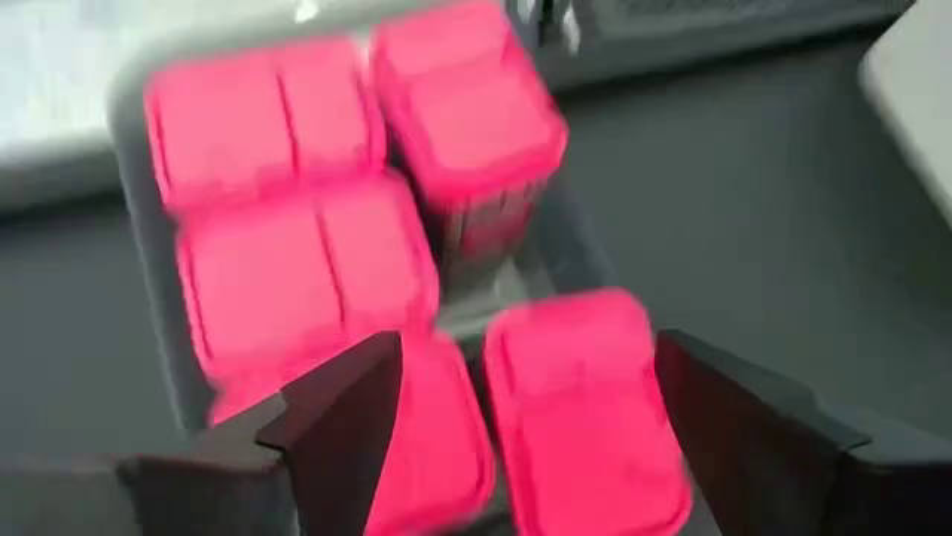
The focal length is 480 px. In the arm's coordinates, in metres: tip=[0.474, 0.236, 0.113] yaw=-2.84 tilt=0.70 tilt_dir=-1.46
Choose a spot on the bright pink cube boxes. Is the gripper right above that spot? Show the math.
Bright pink cube boxes: at (298, 283)
Where the gripper would land: (506, 369)
Error right in the image ≈ -0.056 m
Error up in the image ≈ 0.022 m
Image right, in the arm's axes = (cos(yaw), sin(yaw)) = (cos(-2.84), sin(-2.84)) = (-0.955, -0.297)
Image up, in the arm's axes = (-sin(yaw), cos(yaw)) = (0.297, -0.955)
Move = error right * image right + error up * image up = -0.056 * (-0.955, -0.297) + 0.022 * (0.297, -0.955) = (0.060, -0.004) m
Goal = tip + move = (0.474, 0.236) + (0.060, -0.004) = (0.534, 0.232) m
Length of the move = sqrt(0.060^2 + (-0.004)^2) = 0.060 m
Lined up (within 0.02 m)? 0.060 >= 0.02, so no
